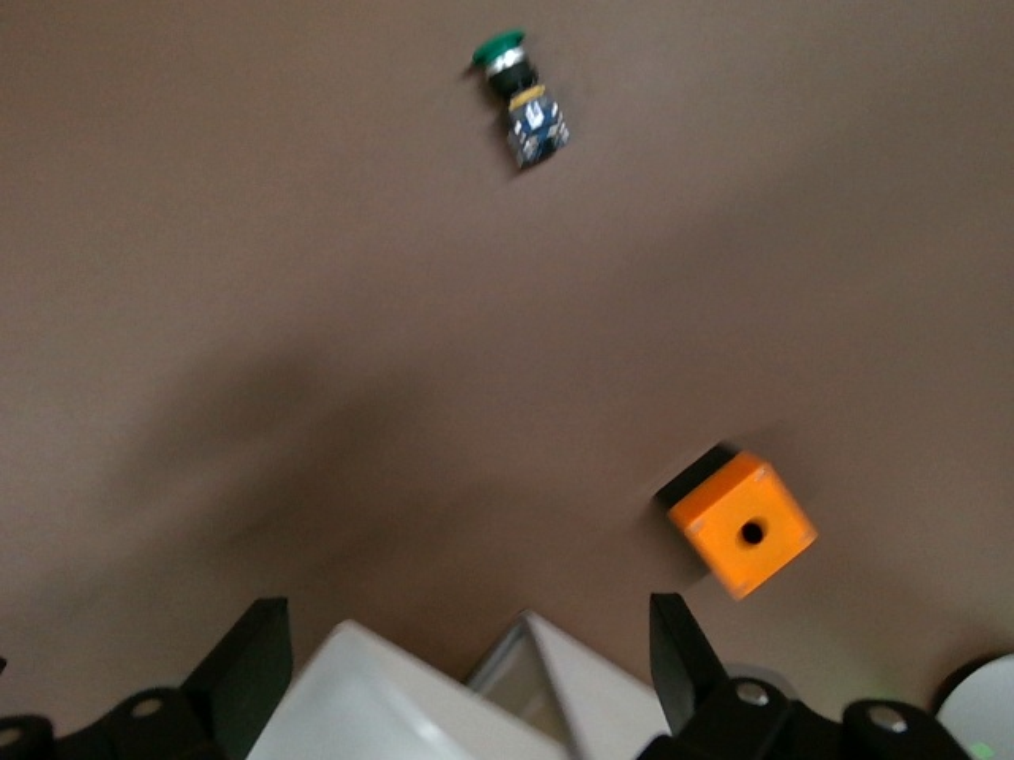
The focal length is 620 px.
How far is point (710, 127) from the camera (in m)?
0.449
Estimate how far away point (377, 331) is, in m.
0.440
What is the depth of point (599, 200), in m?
0.447
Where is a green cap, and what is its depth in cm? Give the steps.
Location: (509, 40)
Endpoints: (474, 61), (522, 30)
Size in pixels = √((522 − 474)² + (61 − 30)²) = 57 px
True size ≈ 3.6 cm
Depth = focal length × true size ÷ size in pixels = 620 × 3.6 ÷ 57 = 39.2 cm
